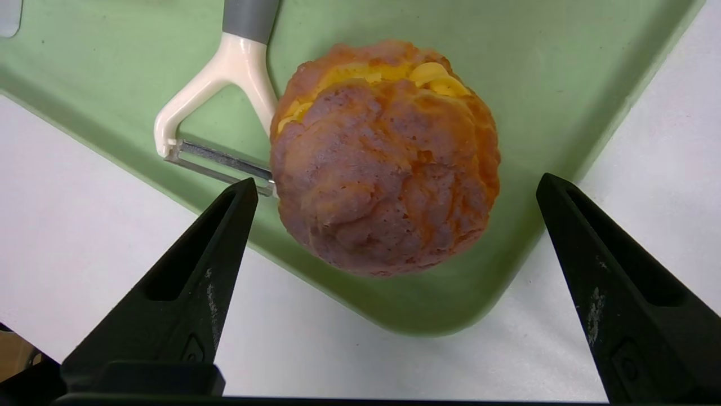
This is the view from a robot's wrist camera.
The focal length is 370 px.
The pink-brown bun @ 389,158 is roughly 2.7 inches across.
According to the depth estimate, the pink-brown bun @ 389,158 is 3.7 inches from the camera.
